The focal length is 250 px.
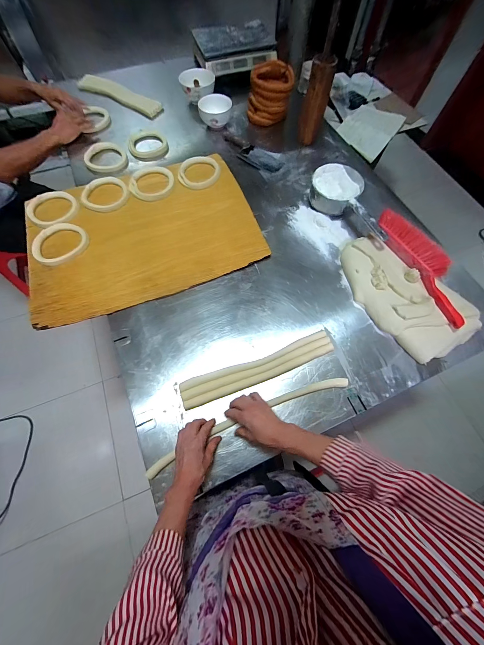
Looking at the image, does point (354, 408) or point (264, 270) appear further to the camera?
point (264, 270)

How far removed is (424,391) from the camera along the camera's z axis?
1.45 metres

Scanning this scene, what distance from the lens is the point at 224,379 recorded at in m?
0.62

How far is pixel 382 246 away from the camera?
0.75m

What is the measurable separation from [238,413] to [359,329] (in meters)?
0.41

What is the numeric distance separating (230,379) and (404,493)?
15.25 inches

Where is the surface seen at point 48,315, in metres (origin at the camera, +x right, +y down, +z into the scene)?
(-0.527, -0.018, 0.670)

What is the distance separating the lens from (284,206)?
87.2 centimetres

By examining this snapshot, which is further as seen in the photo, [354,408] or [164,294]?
[164,294]

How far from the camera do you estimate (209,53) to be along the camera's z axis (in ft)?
3.86

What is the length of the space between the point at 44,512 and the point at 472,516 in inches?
67.56

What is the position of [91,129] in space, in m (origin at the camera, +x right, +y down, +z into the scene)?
(-0.634, -0.813, 1.034)

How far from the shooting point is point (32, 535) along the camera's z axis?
1.20 metres

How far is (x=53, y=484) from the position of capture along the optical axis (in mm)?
1258

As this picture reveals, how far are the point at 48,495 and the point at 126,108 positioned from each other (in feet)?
6.24

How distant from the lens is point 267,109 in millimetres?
1023

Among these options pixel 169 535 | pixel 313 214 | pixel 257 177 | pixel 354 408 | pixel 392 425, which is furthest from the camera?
pixel 392 425

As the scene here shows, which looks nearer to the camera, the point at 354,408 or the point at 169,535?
the point at 169,535

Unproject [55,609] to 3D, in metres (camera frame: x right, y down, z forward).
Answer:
(-0.932, 1.436, 1.232)

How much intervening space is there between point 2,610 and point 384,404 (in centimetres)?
224.9

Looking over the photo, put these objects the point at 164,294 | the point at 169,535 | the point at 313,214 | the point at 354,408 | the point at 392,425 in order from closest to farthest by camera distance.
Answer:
1. the point at 169,535
2. the point at 354,408
3. the point at 164,294
4. the point at 313,214
5. the point at 392,425

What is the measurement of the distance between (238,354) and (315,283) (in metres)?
0.33

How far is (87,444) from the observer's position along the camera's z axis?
130.5 cm
